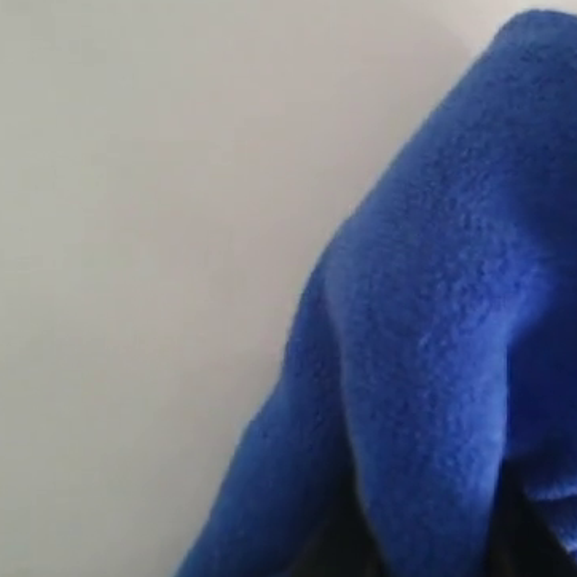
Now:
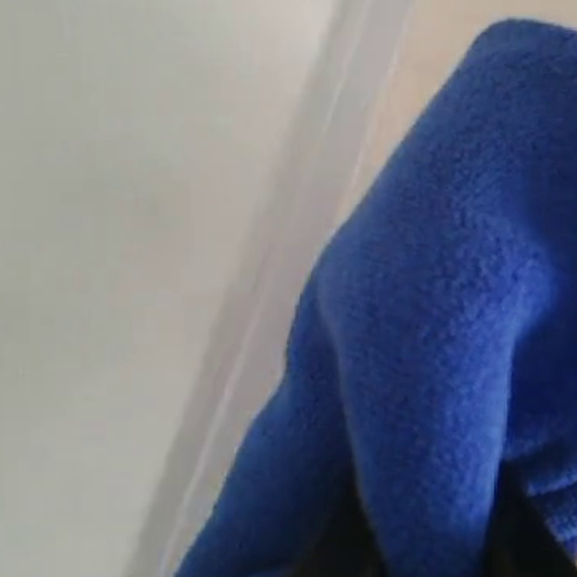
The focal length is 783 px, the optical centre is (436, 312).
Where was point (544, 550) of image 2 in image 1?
on the gripper
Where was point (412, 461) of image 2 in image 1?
moved
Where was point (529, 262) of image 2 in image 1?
moved
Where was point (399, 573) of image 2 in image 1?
on the gripper
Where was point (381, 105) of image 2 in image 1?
out of view
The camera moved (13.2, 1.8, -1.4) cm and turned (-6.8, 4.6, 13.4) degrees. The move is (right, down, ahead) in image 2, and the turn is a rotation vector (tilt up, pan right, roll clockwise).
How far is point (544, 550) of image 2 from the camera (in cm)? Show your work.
In image 1: it moves with the camera, so can't triangulate
Estimated depth: about 9.0 cm
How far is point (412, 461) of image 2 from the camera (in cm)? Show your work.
In image 1: it moved, so can't triangulate
Estimated depth: about 10.1 cm
